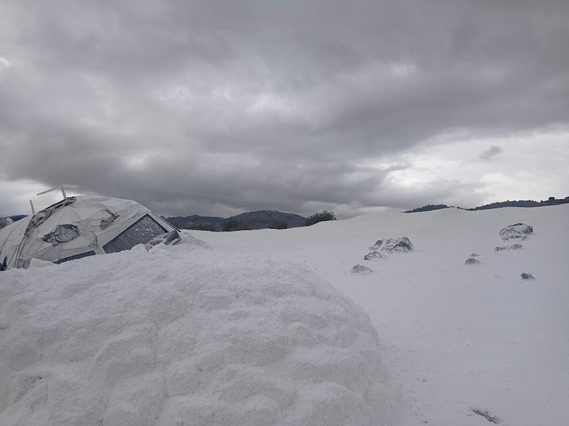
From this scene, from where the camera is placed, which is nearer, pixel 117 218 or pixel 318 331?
pixel 318 331

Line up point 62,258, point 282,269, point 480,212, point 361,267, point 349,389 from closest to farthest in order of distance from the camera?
point 349,389 → point 282,269 → point 62,258 → point 361,267 → point 480,212

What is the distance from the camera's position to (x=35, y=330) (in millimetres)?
2383

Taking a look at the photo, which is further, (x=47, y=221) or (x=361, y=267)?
(x=361, y=267)

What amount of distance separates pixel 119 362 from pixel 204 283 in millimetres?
793

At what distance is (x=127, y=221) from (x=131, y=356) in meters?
3.52

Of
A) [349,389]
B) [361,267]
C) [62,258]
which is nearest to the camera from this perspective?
[349,389]

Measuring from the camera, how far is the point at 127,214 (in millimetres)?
5520

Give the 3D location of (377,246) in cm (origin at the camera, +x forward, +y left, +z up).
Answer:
(1009, -250, -89)

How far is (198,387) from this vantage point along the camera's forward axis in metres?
2.17

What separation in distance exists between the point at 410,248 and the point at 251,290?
737 cm

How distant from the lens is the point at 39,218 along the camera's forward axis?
5.29 metres

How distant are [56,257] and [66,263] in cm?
181

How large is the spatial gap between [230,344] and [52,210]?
4304mm

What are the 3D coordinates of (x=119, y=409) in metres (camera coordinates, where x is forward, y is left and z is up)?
(2.00, 0.88, -1.05)

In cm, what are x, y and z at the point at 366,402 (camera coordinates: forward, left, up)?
(240, -53, -121)

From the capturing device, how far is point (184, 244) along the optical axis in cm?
447

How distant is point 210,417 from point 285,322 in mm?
850

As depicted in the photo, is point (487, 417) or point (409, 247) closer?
point (487, 417)

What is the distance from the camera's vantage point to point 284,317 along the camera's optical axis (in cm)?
272

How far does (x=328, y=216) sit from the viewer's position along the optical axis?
2436 centimetres

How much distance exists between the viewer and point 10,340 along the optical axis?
2318 mm

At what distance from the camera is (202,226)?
24.3 m
